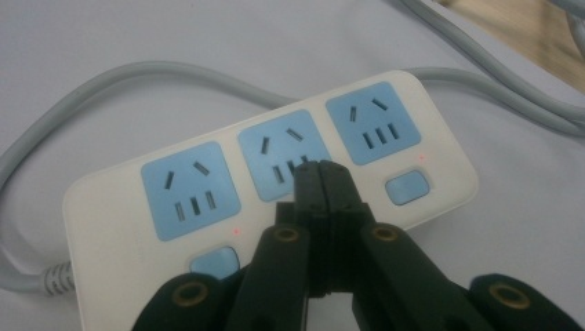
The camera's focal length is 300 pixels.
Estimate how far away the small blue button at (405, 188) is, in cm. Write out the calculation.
Actual size ≈ 1.7 cm
Endpoints: (389, 195), (425, 180)
Apparent size = √((425 - 389)² + (195 - 180)²) = 39 px
Distance = focal length × actual size / apparent size = 300 × 1.7 / 39 = 13.1 cm
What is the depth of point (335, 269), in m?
0.08
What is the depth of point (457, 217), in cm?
15.4
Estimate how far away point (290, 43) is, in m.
0.19
